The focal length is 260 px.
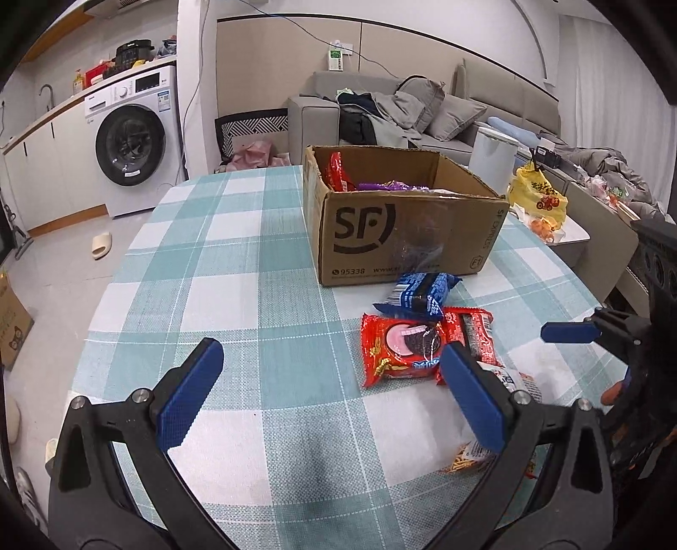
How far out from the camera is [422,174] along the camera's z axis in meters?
0.359

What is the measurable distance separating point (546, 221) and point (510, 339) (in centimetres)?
59.0

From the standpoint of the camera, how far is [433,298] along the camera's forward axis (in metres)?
0.210

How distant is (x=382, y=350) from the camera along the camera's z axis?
0.618 feet

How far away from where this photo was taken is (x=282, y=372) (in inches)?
7.69

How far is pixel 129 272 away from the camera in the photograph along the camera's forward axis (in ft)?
0.889

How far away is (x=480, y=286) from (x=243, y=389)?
0.277 metres

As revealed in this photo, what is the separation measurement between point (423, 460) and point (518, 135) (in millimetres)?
2188

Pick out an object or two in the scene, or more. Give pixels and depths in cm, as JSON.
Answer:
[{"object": "yellow bag", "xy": [537, 199], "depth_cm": 63.7}, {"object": "red Oreo pack", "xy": [397, 348], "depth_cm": 18.7}, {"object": "grey sofa", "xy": [326, 84], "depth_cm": 148.0}, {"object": "washing machine", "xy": [130, 140], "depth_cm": 103.8}, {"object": "blue cookie pack", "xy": [419, 294], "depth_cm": 21.7}, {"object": "brown SF cardboard box", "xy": [402, 236], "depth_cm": 23.9}]

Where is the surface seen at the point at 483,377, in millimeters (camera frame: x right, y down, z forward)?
(55, 41, 76)

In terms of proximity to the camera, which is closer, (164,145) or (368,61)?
(164,145)

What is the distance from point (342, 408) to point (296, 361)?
5.5cm

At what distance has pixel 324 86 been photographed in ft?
4.868

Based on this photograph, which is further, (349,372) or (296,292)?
(296,292)

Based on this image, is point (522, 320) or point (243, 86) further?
point (243, 86)

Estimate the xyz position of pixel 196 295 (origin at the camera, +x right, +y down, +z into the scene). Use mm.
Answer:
(-144, 32, 254)

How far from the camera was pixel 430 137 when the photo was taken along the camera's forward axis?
1.447 m

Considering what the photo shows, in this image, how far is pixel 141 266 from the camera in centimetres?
28.2
